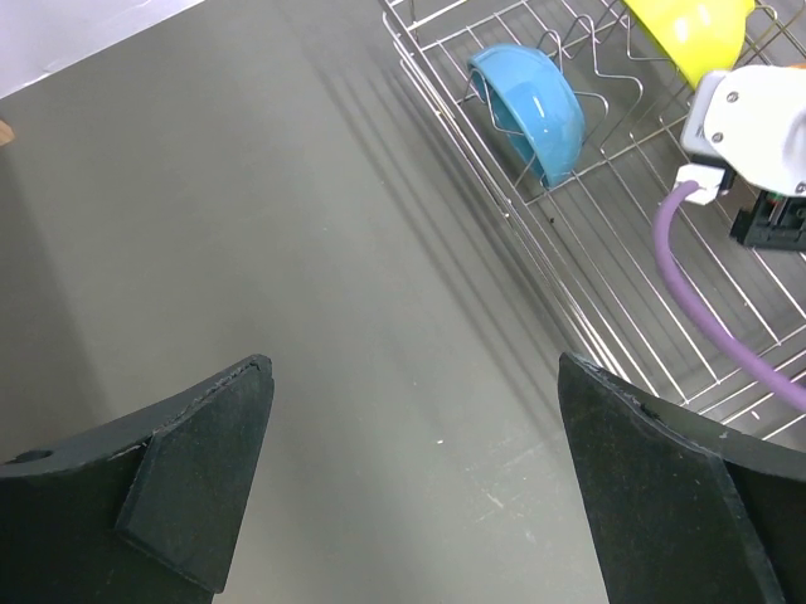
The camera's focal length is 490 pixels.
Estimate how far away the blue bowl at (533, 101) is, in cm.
34.6
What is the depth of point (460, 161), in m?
0.44
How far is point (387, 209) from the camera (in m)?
0.43
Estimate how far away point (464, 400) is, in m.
0.39
